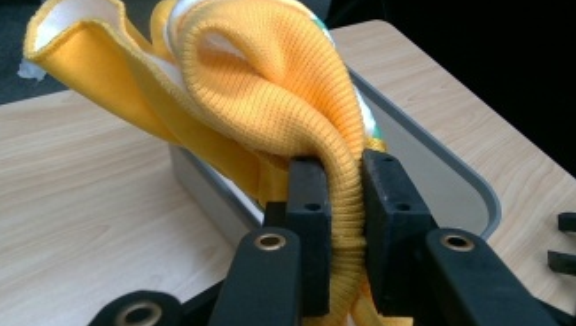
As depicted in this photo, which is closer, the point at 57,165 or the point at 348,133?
the point at 348,133

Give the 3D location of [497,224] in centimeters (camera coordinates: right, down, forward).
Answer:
(17.1, 5.0, 30.6)

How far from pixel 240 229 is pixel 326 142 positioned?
22.6 cm

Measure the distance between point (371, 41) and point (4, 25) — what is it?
143.4 centimetres

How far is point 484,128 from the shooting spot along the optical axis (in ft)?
1.735

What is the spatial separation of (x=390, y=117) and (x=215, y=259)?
213 mm

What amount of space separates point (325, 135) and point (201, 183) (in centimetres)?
24.5

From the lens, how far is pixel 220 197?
0.303m

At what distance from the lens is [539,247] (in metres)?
0.416

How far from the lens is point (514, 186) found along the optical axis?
468 millimetres

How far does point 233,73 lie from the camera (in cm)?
9.5

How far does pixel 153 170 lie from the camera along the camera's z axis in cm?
37.7

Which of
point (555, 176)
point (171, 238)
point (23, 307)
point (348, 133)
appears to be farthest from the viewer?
point (555, 176)

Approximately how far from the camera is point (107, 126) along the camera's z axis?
0.397 metres

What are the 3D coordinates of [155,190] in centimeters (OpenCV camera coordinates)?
(-12.4, 2.6, 36.5)

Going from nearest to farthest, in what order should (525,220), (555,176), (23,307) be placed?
(23,307) → (525,220) → (555,176)

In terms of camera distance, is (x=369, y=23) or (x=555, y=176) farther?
(x=369, y=23)

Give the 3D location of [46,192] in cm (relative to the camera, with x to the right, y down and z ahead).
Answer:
(-20.9, 2.5, 34.1)

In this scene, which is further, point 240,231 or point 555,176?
point 555,176

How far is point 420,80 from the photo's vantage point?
56.6 centimetres

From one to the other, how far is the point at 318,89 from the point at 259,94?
16 millimetres

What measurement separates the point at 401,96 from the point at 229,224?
1.076 ft

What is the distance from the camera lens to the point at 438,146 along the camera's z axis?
35.2 centimetres
